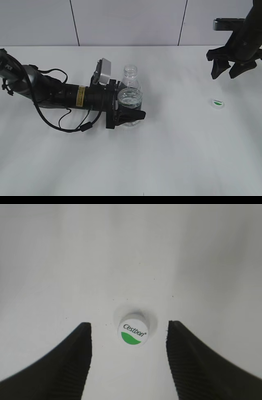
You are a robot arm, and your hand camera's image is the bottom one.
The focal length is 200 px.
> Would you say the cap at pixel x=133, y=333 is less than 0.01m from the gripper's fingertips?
No
